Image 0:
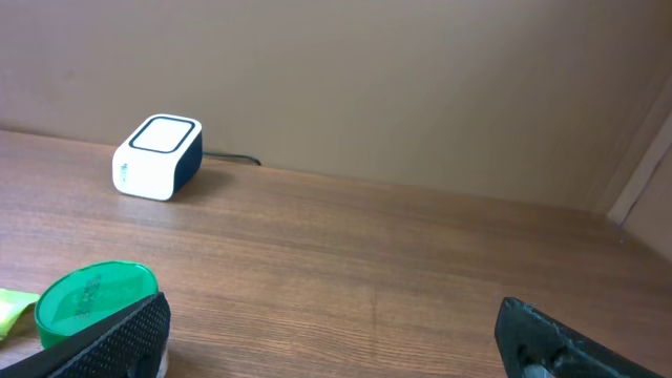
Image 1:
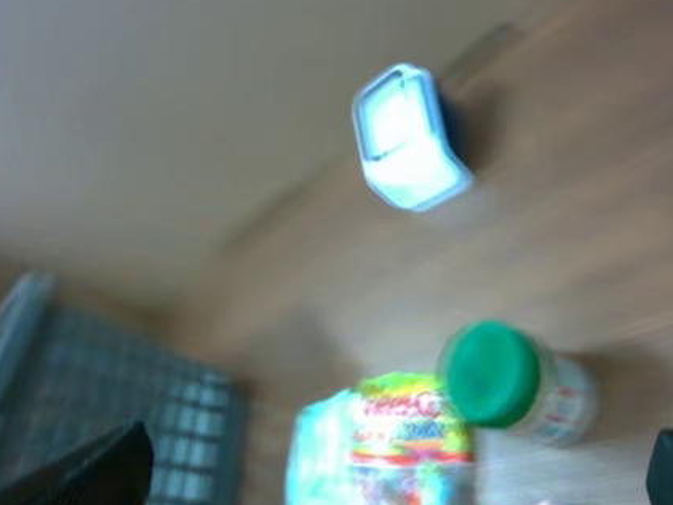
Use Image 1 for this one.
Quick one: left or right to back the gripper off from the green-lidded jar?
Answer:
left
